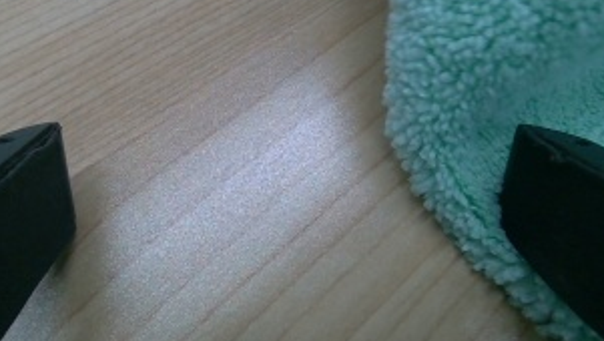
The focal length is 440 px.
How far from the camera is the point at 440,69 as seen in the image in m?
0.088

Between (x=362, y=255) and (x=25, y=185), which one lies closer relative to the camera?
(x=25, y=185)

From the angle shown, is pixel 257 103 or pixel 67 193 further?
pixel 257 103

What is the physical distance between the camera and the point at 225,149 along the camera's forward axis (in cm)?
10.2

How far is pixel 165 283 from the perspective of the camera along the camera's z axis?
0.295ft

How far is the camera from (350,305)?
93 millimetres

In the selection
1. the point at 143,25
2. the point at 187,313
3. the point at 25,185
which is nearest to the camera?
the point at 25,185

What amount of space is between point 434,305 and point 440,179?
27 mm

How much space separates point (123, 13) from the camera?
0.364 ft

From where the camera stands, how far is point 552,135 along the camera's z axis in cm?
8.2

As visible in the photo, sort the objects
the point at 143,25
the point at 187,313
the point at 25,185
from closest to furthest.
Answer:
the point at 25,185 < the point at 187,313 < the point at 143,25

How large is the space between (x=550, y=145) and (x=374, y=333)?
1.91 inches

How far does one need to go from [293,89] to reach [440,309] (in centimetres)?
6.0

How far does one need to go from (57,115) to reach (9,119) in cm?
1.2

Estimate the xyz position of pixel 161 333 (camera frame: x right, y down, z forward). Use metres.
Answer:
(-0.028, 0.033, 0.087)

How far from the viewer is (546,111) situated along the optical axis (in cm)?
10.0

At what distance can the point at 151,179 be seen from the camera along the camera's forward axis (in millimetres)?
97

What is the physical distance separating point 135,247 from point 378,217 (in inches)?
2.11

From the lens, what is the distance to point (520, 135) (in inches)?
3.32

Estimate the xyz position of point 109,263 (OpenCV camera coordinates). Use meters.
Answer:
(-0.041, 0.020, 0.090)

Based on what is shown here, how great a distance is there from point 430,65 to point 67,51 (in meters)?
0.088

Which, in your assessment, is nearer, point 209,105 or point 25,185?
point 25,185

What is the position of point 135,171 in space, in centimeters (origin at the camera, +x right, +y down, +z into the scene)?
(-3.8, 0.0, 9.7)
